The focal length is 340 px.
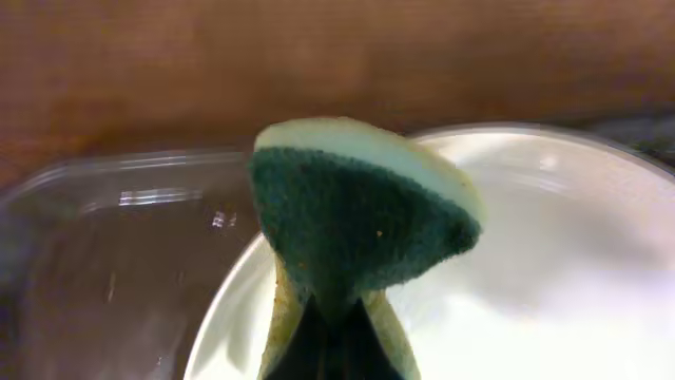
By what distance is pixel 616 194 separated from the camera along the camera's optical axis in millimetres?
119

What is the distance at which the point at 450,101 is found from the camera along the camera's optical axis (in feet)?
0.411

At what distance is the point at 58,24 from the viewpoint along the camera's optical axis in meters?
0.129

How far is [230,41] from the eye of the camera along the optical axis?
128 millimetres

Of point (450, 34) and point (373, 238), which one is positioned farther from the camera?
point (450, 34)

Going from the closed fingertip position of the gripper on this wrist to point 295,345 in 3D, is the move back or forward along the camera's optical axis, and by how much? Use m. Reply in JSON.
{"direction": "back", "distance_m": 0.029}

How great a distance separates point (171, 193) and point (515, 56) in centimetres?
13.6

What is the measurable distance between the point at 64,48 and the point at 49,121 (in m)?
0.029

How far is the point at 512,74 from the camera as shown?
126 millimetres

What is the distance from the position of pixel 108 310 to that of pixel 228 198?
5.8cm

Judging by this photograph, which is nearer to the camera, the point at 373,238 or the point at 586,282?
the point at 373,238

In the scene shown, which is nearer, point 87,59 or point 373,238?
point 373,238

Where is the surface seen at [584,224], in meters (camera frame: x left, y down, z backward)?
(-0.088, 0.012, -0.121)

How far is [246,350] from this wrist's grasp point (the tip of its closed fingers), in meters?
0.042

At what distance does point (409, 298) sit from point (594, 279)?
0.068m

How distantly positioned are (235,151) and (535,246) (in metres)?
0.112

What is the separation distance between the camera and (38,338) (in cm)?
12.0

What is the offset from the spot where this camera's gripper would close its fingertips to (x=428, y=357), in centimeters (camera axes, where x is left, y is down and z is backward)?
(-3.3, 2.6, -2.8)

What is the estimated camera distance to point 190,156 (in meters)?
0.118

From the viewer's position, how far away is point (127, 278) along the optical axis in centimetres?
12.2

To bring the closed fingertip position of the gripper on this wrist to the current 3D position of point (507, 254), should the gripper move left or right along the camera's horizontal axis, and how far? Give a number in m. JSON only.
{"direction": "right", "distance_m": 0.062}

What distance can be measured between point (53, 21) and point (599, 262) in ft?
0.729

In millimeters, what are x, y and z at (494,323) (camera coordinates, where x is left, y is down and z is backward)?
(-56, 48, -123)

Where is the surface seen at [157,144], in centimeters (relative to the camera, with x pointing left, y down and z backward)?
(6.6, -1.7, -12.4)

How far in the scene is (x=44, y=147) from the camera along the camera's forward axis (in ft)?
0.413
